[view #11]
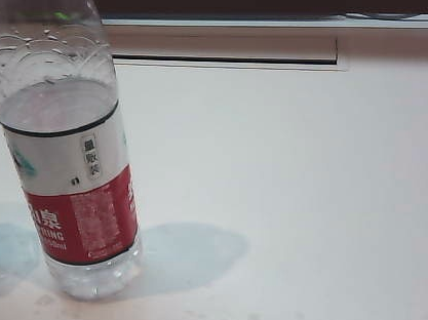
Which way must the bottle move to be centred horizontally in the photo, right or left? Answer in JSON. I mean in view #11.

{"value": "right"}

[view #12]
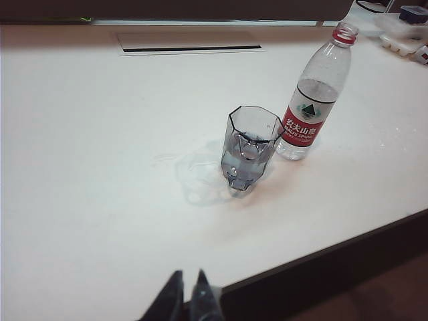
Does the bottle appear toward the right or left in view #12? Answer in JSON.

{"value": "right"}

